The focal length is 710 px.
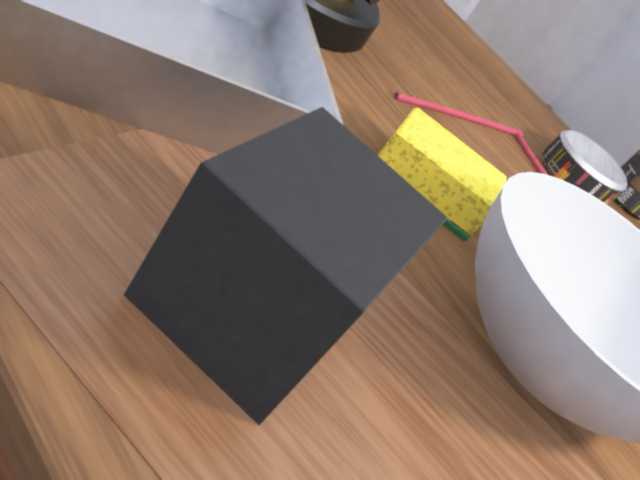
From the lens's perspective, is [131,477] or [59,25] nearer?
[131,477]

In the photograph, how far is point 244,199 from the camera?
266 mm

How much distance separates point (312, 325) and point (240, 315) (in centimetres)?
3.3

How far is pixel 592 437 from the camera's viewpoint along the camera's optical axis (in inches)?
17.21

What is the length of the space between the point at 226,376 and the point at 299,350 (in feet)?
0.141

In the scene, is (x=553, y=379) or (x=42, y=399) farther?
(x=553, y=379)

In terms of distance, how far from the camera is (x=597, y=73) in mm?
3945

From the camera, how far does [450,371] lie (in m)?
0.405

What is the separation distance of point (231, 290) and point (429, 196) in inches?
10.20

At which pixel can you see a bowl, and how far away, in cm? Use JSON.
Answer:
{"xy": [581, 285], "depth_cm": 51.2}

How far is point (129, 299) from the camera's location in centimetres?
31.4

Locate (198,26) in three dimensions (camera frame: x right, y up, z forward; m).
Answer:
(-0.089, 0.156, 0.518)

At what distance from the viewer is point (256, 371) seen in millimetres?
295

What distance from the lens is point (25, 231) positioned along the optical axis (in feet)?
1.020

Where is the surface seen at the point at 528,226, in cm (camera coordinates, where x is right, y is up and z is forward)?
(14.6, 0.9, 49.6)

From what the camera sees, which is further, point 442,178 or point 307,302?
point 442,178

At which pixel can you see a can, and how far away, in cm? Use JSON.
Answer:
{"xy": [584, 166], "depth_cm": 67.9}

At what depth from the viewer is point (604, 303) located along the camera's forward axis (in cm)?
50.8

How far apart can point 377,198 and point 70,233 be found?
141 millimetres
